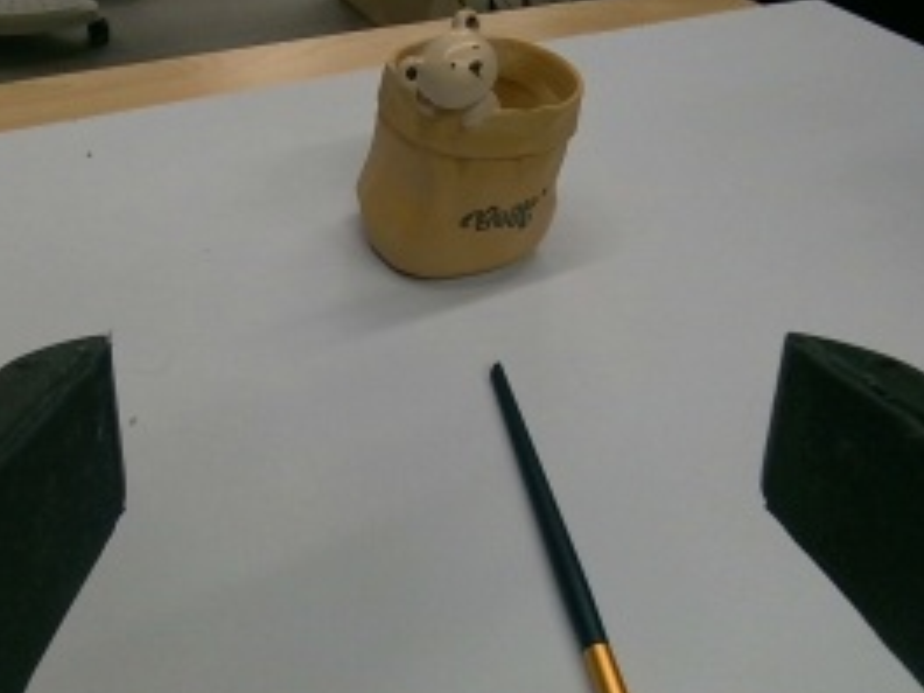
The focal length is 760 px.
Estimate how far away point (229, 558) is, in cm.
22.4
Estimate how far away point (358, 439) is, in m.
0.259
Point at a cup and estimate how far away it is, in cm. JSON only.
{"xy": [470, 159], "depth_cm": 28.1}
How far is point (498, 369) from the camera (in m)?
0.283
